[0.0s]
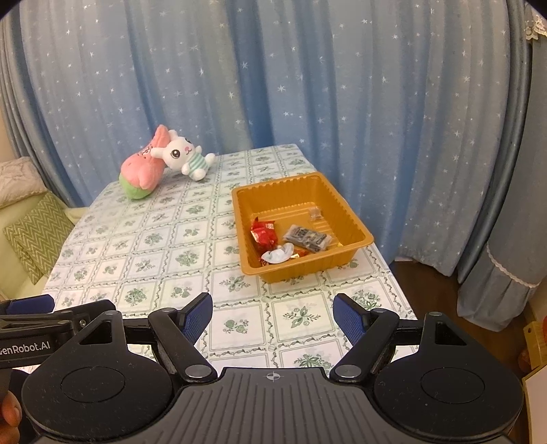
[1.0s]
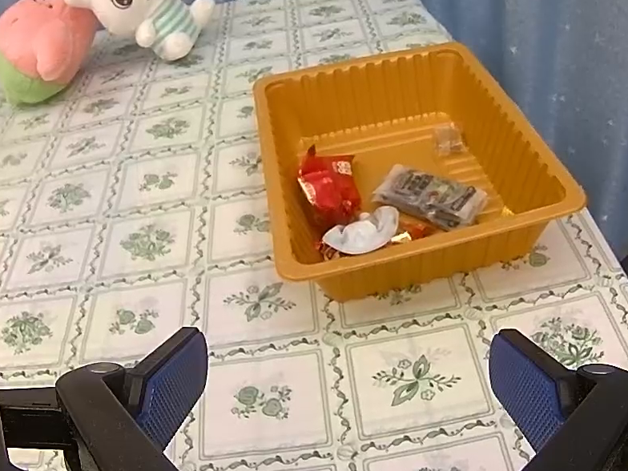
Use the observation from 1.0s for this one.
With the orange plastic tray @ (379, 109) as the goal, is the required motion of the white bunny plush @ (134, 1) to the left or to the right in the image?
right

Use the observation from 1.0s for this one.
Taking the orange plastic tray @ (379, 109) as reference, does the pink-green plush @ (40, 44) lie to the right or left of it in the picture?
left

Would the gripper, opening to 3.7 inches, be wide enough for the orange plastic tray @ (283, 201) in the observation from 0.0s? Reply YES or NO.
NO

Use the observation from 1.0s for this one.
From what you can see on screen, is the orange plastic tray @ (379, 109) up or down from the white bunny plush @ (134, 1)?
down

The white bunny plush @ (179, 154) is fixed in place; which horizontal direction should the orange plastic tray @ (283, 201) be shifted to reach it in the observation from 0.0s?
left

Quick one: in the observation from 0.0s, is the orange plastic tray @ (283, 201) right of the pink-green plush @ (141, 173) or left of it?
right

